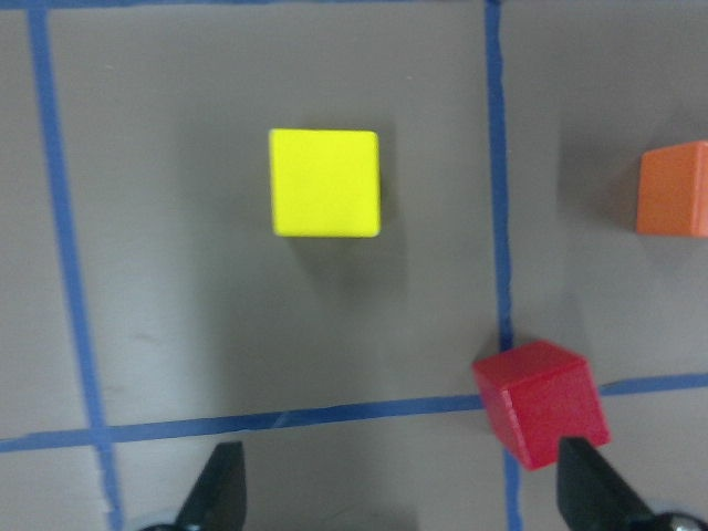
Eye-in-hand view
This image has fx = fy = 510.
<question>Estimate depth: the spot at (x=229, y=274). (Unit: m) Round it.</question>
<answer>0.29</answer>
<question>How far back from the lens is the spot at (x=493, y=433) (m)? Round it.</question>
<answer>0.31</answer>
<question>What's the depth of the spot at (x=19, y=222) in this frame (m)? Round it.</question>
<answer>0.28</answer>
